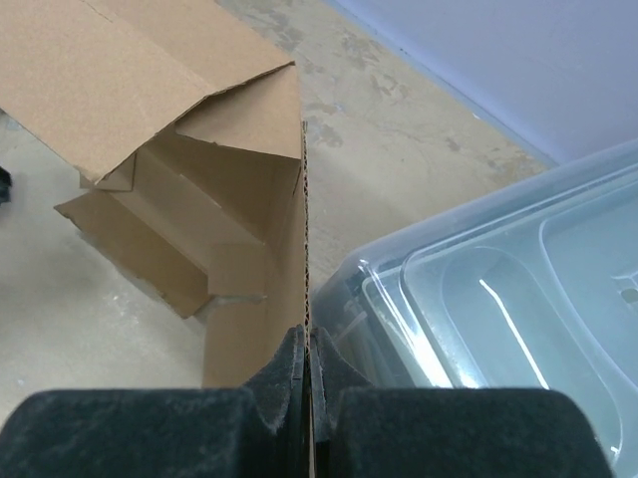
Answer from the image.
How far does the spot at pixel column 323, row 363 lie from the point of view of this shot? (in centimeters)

10.2

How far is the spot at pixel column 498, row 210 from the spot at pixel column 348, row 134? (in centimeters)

31.1

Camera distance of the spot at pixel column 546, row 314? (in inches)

9.7

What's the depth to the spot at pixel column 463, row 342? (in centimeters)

23.1

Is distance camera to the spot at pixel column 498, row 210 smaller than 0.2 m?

Nope

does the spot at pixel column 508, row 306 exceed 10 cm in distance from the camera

Yep

